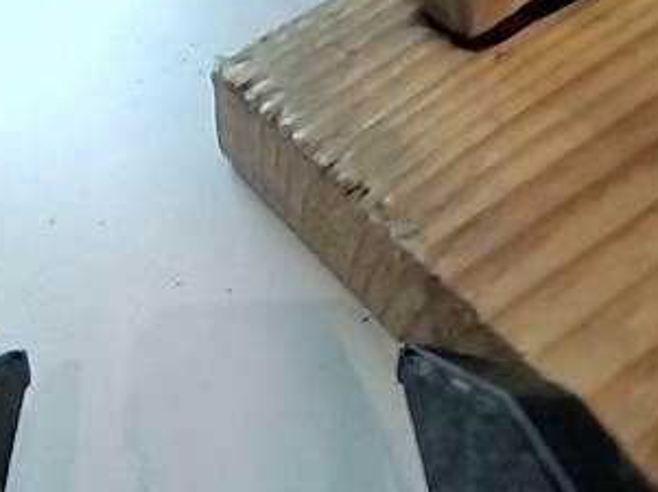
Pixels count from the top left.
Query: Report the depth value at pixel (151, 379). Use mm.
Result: About 112 mm.
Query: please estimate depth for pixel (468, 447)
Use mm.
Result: About 82 mm.
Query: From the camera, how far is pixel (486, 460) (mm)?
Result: About 77 mm.
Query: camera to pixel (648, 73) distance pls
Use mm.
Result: About 122 mm.
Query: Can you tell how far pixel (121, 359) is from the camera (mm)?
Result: About 114 mm.
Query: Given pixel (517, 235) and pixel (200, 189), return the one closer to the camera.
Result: Pixel (517, 235).
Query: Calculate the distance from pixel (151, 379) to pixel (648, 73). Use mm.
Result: About 97 mm.
